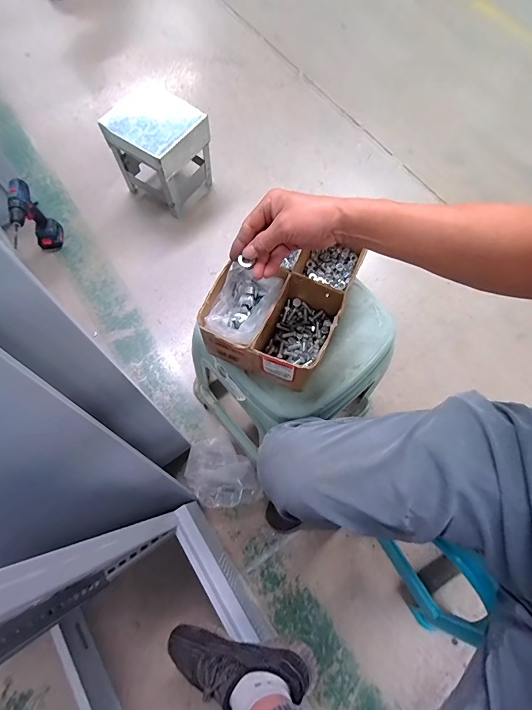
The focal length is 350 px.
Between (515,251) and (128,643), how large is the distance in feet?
3.48

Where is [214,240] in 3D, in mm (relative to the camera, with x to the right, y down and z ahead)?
(-177, -394, 1214)

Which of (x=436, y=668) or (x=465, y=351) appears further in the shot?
(x=465, y=351)

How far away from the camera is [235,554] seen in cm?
87.7

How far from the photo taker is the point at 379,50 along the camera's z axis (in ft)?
4.84

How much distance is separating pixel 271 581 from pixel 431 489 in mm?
626

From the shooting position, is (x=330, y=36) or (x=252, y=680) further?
(x=330, y=36)

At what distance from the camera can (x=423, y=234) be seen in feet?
1.30

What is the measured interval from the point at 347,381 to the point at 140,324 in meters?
0.76

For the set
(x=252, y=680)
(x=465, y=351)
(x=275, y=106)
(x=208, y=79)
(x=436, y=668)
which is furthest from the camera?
(x=208, y=79)

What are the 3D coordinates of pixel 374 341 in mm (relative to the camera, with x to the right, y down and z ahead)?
(181, -23, 591)

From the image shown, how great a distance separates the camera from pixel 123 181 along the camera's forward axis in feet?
4.10

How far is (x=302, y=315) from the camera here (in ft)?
1.87

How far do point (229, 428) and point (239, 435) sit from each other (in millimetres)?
29

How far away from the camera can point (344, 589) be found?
0.85 m

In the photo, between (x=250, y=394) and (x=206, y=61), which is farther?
(x=206, y=61)

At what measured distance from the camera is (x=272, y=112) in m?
1.36

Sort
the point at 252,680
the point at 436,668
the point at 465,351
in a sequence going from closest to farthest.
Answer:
the point at 252,680
the point at 436,668
the point at 465,351

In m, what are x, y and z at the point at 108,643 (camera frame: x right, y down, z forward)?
(-0.362, 0.661, 0.810)

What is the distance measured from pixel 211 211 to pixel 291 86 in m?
0.66

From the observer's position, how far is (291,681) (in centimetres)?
56.1

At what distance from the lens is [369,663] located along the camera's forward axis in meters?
0.80

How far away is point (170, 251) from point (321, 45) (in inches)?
45.26
